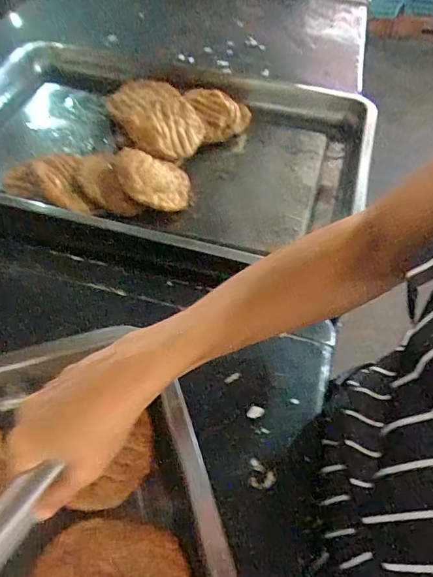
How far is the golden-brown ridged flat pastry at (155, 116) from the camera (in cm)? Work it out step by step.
Endpoints: (128, 81), (188, 159)
Actual size ≈ 14.2 cm
Size in pixels = sqrt((188 - 128)^2 + (159 - 81)^2) = 98 px
Focal length ≈ 450 px
Distance from the camera = focal length * actual size / size in pixels = 450 * 14.2 / 98 = 65.2 cm
